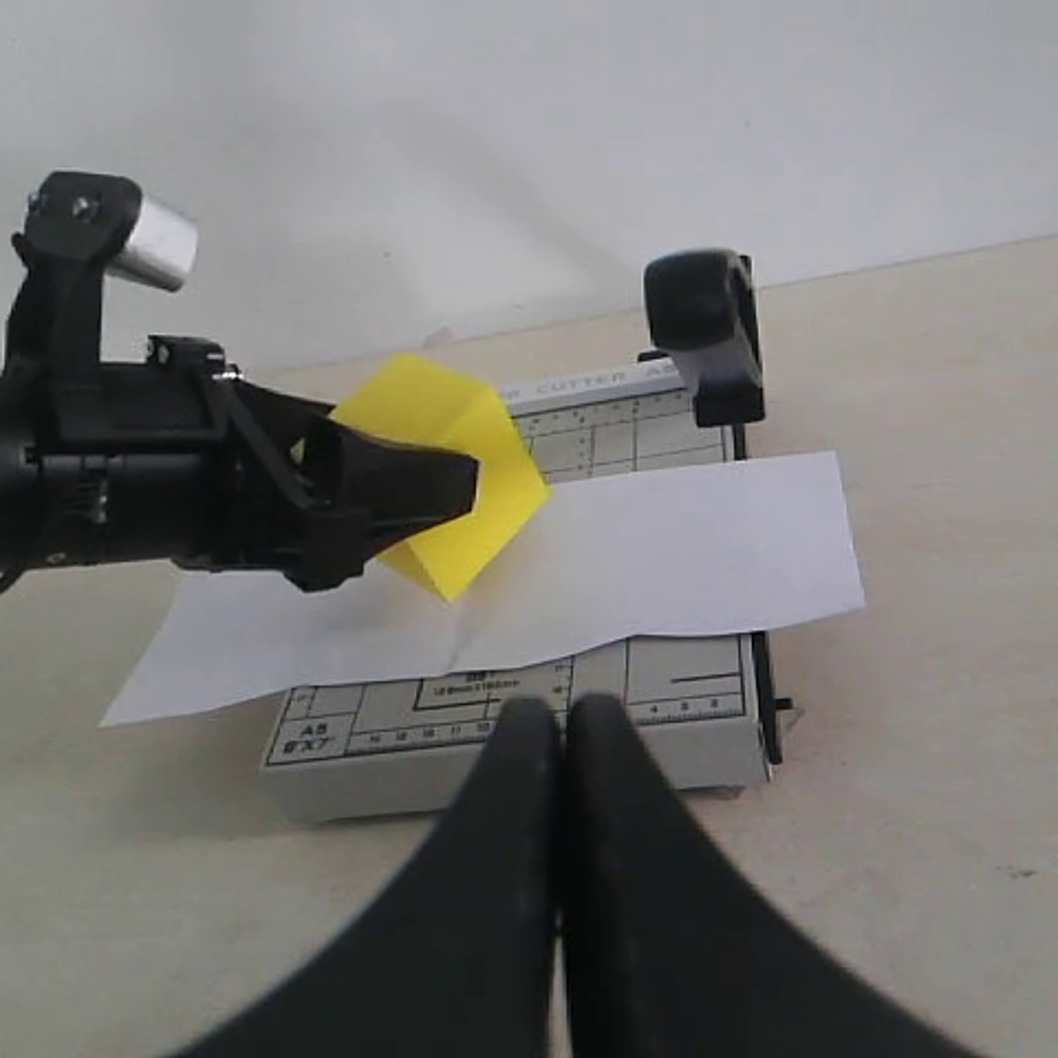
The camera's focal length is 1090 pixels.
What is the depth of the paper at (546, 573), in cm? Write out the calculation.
True size ≈ 29.2 cm
Opposite edges: (160, 632), (849, 528)
Size in the image = √((849 − 160)² + (632 − 528)²) = 697 px
Depth = focal length × true size / size in the image = 1090 × 29.2 / 697 = 45.7 cm
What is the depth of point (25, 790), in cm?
46.6
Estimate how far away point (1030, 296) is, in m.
0.574
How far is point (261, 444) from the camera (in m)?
0.329
